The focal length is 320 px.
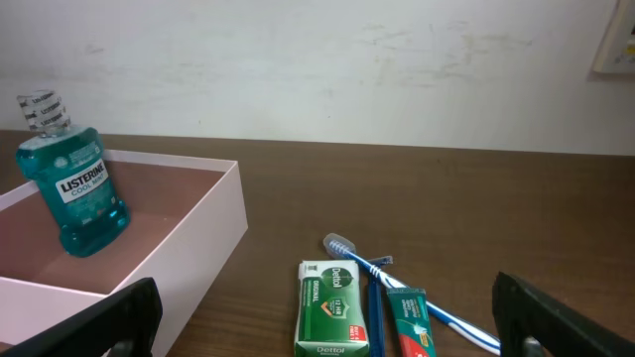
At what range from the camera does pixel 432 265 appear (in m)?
0.340

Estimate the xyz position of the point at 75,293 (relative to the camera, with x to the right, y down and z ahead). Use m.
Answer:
(-0.148, 0.072, 0.197)

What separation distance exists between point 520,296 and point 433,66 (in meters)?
0.536

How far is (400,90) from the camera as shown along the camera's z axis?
0.570m

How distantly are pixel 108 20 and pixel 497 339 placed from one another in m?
0.730

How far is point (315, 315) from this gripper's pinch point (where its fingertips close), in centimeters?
17.2

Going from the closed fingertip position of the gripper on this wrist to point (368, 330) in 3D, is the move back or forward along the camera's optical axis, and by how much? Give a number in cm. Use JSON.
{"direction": "forward", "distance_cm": 16.4}

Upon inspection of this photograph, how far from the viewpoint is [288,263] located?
34.6 cm

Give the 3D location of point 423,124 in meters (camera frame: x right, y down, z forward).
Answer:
(0.200, -0.098, 0.594)

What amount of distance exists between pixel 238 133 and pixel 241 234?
1.037 feet

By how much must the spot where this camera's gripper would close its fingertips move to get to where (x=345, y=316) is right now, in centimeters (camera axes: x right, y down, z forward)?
(2.4, 7.3, 15.4)

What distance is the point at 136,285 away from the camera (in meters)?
0.082

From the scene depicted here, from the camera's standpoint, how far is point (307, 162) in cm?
56.3

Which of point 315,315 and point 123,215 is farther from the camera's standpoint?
point 123,215

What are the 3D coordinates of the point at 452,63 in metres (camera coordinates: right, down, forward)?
(0.232, -0.190, 0.537)

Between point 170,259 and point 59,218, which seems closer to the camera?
point 170,259

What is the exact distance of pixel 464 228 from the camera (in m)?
0.394

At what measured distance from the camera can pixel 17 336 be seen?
0.233m

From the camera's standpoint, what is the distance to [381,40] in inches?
21.06

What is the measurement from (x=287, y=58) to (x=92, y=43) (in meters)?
0.376

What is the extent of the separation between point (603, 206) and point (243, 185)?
0.505 meters

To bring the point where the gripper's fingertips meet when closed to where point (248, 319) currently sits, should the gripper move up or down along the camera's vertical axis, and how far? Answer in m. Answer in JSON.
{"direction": "down", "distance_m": 0.091}

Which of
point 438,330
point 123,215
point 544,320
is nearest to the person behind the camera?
point 544,320

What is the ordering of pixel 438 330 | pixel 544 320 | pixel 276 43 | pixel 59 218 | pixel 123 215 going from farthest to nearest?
pixel 276 43 > pixel 123 215 > pixel 59 218 > pixel 438 330 > pixel 544 320

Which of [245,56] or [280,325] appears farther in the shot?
[245,56]

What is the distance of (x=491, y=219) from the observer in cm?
40.8

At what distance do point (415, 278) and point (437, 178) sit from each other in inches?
8.79
